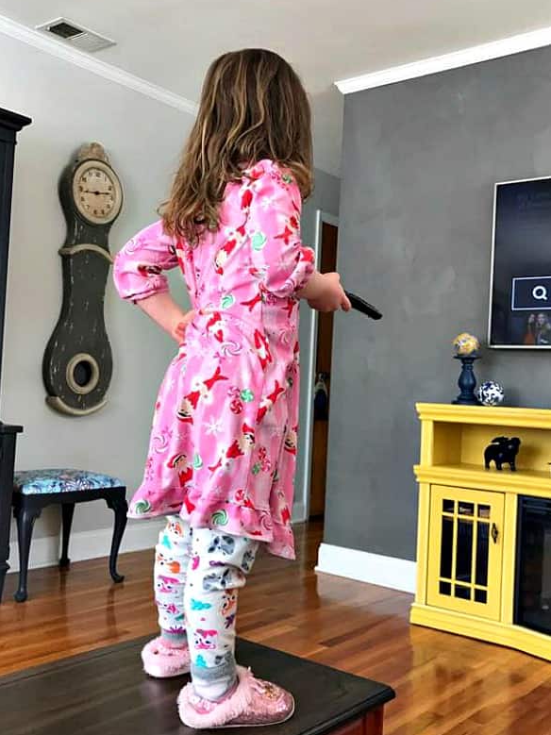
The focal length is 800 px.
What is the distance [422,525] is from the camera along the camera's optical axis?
10.6ft

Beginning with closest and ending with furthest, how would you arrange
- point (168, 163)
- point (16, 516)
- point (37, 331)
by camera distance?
1. point (16, 516)
2. point (37, 331)
3. point (168, 163)

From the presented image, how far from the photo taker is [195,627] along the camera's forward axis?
4.19 ft

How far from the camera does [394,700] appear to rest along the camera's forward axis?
7.66 feet

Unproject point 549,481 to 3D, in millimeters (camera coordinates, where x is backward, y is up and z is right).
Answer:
(-2885, -405, 972)

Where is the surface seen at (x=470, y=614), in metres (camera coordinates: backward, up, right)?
(-3.07, -0.94, 0.74)

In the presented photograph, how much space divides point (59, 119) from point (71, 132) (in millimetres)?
86

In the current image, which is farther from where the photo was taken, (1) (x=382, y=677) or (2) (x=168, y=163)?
(2) (x=168, y=163)

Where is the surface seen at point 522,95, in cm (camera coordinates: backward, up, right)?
(-358, 120, 109)

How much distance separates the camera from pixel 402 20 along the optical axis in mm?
3459

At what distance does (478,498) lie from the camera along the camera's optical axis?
3089 mm

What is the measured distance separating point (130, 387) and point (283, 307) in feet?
9.91

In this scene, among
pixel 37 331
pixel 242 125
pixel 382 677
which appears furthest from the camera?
pixel 37 331

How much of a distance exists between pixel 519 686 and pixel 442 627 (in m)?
0.58

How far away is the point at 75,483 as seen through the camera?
3.35m

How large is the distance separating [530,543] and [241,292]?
2034 millimetres

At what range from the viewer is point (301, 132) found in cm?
142

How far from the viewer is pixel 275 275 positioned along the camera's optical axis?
1.30m

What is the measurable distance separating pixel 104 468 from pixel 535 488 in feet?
7.15

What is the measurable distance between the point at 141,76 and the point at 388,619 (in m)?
2.95

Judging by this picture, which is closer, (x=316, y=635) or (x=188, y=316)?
(x=188, y=316)

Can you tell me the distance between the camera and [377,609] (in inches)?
132

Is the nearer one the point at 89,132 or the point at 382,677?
the point at 382,677
